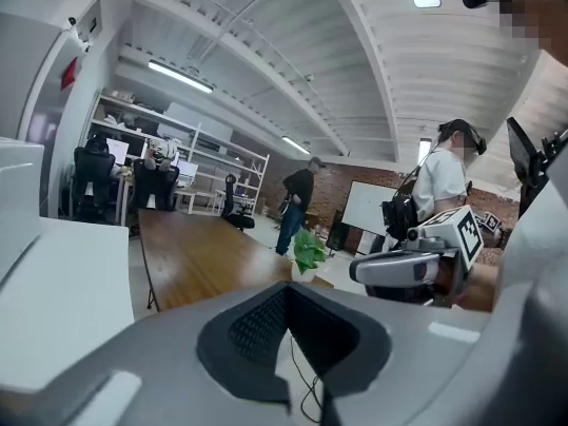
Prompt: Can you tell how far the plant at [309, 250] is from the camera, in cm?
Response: 52.1 centimeters.

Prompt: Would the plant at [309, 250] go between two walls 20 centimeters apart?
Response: Yes.

